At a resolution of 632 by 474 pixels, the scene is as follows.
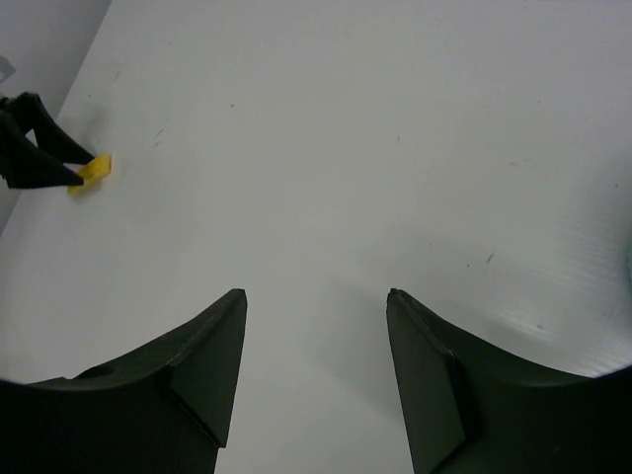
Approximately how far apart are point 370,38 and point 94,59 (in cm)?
59.5

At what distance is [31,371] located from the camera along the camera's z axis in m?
0.564

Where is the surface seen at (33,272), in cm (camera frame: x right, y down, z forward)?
(-48.1, 5.0, 63.7)

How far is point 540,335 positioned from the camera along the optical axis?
0.258 meters

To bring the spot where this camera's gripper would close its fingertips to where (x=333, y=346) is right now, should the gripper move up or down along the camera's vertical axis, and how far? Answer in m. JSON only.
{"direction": "down", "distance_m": 0.068}

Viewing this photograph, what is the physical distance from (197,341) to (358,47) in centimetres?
38.8

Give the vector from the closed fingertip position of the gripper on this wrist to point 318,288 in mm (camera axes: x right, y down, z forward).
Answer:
(-1, 21, 204)

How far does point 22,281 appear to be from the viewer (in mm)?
650

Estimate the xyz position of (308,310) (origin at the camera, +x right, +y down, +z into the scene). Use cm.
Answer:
(-1.3, 6.2, 35.3)

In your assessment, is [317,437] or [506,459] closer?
[506,459]

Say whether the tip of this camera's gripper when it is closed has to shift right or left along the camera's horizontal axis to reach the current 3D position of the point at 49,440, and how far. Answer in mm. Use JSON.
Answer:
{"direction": "left", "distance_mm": 30}

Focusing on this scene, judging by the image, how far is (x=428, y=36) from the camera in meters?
0.362

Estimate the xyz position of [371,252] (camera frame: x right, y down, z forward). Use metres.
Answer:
(0.042, 0.009, 0.336)

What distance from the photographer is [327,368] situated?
12.99 inches

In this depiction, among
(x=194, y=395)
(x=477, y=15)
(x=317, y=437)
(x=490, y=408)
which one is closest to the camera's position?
(x=490, y=408)

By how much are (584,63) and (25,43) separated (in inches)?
35.98

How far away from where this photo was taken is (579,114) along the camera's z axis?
0.279 meters

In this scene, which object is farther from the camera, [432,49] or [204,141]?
[204,141]

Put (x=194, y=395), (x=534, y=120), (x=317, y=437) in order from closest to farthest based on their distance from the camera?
(x=194, y=395)
(x=534, y=120)
(x=317, y=437)

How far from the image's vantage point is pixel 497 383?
61 millimetres

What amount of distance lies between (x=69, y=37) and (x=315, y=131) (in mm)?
696

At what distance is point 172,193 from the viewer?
49.7cm

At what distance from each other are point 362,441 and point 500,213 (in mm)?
204

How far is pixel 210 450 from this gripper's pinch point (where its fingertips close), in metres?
0.064

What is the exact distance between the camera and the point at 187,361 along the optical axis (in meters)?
0.082

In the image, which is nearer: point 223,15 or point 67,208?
point 223,15

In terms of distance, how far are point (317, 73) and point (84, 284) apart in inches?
17.06
